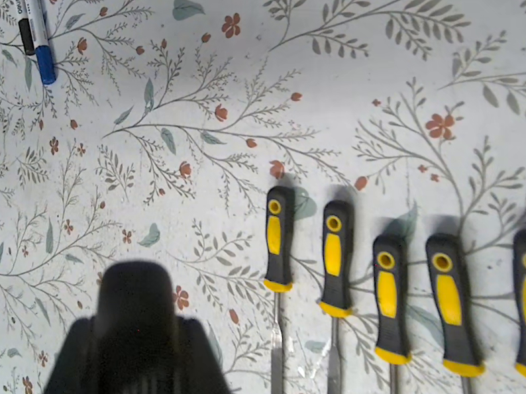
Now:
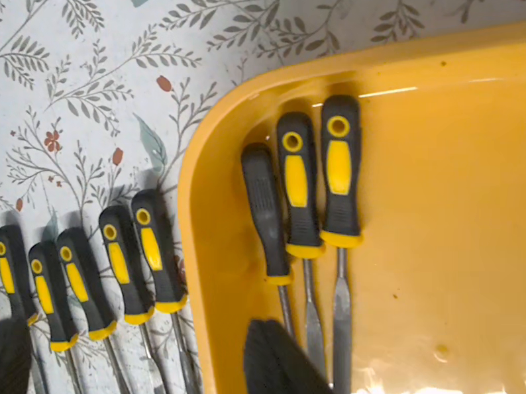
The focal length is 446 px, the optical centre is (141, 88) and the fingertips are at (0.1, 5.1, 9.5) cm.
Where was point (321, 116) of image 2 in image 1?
out of view
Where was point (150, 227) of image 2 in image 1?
out of view
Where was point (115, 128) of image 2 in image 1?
out of view
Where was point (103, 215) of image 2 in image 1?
[524, 238]
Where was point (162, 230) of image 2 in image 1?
out of view
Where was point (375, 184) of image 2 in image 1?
out of view
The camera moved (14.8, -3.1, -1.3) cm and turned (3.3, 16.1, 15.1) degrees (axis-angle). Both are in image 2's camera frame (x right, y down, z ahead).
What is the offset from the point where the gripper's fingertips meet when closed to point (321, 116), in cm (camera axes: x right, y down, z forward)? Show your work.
Same point in image 1: out of view, so can't triangulate
Depth ≈ 19.5 cm
Right of the camera = (x - centre x) · depth / focal length = (321 - 141) · 19.5 / 446 = 7.9 cm
Down from the camera = (y - centre y) · depth / focal length = (116 - 88) · 19.5 / 446 = 1.2 cm
Offset = (right, down, depth) - fingertips = (7.9, 1.2, 19.5) - (0.1, 5.1, 9.5) = (7.8, -3.9, 10.0) cm
Would the fingertips close on that exact spot? no
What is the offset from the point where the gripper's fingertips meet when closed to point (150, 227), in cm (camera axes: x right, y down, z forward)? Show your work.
Same point in image 1: out of view, so can't triangulate
Depth ≈ 24.1 cm
Right of the camera ≈ 0.5 cm
Down from the camera ≈ 7.0 cm
Offset = (right, down, depth) - fingertips = (0.5, 7.0, 24.1) - (0.1, 5.1, 9.5) = (0.4, 1.9, 14.6) cm
Would the fingertips close on that exact spot? no
